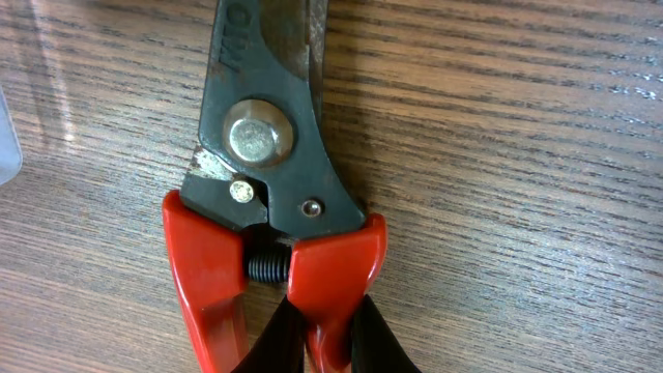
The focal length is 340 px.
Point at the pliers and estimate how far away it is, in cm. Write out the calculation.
Pixel: (267, 223)
Endpoints: (163, 219), (340, 181)
Size in the image = √((340 - 163)² + (219 - 181)²) = 181 px
Physical size ≈ 4.2 cm
Distance = focal length × physical size / size in the image = 340 × 4.2 / 181 = 7.9 cm
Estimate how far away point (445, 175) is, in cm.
7.6
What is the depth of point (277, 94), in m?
0.064
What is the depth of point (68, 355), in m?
0.145
